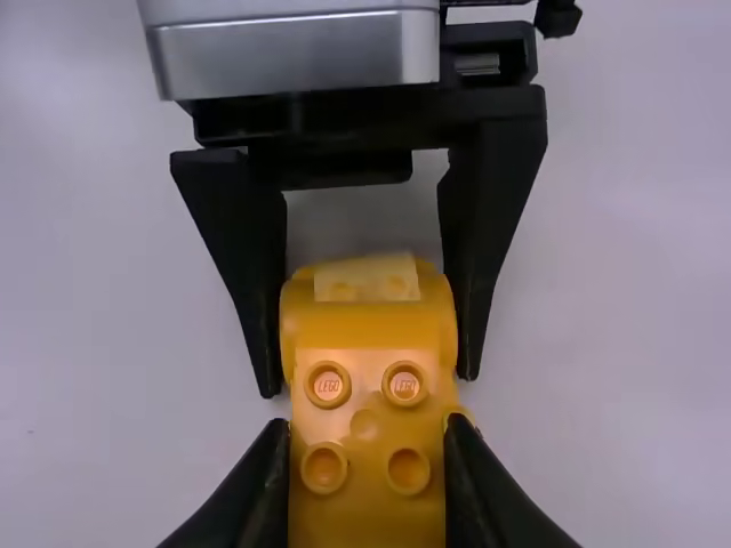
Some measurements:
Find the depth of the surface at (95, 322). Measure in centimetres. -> 17
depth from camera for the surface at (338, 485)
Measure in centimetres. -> 9
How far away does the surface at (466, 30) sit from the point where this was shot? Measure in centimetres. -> 12
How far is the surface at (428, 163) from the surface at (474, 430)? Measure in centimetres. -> 15
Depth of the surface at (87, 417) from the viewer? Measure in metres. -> 0.15
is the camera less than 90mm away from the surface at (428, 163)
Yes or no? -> no
